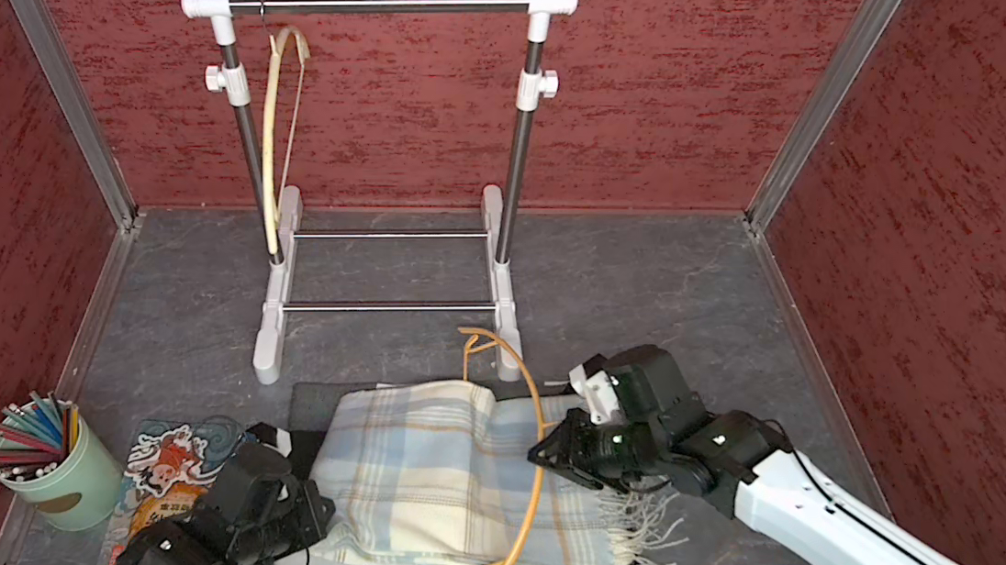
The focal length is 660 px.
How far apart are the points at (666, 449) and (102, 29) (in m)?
0.945
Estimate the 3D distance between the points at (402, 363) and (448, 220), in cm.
31.9
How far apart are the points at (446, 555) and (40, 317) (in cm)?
70.2
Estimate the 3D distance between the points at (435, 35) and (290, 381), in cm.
56.2
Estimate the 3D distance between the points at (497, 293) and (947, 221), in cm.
59.4
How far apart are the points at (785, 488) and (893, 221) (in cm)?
60.7
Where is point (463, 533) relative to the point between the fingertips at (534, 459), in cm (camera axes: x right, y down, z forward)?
-8.6, 8.3, -1.5
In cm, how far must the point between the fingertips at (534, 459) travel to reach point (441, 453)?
13.2
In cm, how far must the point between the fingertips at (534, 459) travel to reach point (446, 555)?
15.1
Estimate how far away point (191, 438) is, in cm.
93.9
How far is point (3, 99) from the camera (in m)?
0.901
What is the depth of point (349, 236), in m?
1.184
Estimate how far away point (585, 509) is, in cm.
85.6
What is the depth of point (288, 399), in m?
0.983
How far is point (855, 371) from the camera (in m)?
1.015
